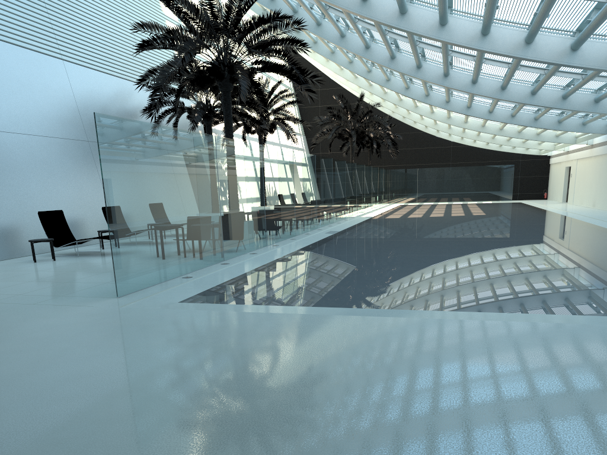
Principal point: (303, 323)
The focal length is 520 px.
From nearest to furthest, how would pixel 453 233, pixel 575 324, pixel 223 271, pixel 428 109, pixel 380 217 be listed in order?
pixel 575 324, pixel 223 271, pixel 453 233, pixel 380 217, pixel 428 109

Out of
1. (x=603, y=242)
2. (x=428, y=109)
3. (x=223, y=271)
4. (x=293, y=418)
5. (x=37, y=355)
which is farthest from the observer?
(x=428, y=109)

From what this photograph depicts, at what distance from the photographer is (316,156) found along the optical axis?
18951mm

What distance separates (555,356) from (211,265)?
7709mm

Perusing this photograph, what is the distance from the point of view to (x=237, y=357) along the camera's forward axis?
16.1ft

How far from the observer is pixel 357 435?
331 cm

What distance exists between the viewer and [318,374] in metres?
4.40

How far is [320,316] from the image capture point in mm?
6383

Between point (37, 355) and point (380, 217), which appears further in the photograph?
point (380, 217)

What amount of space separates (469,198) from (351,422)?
39.9 m

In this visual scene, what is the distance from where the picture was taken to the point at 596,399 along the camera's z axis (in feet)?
12.2

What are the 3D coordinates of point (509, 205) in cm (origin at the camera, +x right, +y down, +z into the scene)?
(1315, -752, 3300)

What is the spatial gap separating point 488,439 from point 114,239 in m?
6.33

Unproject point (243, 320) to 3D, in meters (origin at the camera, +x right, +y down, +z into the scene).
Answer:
(-0.72, -0.03, 6.27)

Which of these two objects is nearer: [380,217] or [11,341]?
[11,341]

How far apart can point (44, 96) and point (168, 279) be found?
32.8 ft

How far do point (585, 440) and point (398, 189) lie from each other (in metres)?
40.1

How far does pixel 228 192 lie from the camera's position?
1159cm

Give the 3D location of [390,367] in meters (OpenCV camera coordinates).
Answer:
(0.77, 0.38, 4.53)

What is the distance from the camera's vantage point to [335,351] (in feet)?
16.4

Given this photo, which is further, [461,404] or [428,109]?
[428,109]

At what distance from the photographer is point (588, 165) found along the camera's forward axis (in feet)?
92.1

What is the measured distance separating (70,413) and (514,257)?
31.9 feet
